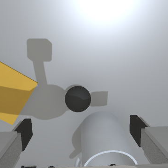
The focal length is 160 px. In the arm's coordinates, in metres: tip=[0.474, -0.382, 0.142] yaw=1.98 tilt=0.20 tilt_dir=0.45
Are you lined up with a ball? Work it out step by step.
Ball: pixel (78, 99)
Spot straight below the gripper: (79, 93)
Gap right in the picture: about -0.002 m
Gap up in the picture: about -0.007 m
Picture right, in the arm's axes = (cos(yaw), sin(yaw)) = (cos(1.98), sin(1.98)) = (-0.398, 0.917)
Picture up, in the arm's axes = (-sin(yaw), cos(yaw)) = (-0.917, -0.398)
Move = gap right * picture right + gap up * picture up = -0.002 * (-0.398, 0.917) + (-0.007) * (-0.917, -0.398) = (0.007, 0.001) m
Goal = tip + move = (0.474, -0.382) + (0.007, 0.001) = (0.481, -0.381) m
Distance to move = sqrt(0.007^2 + 0.001^2) = 0.007 m
Lined up (within 0.02 m)? 0.007 < 0.02, so yes
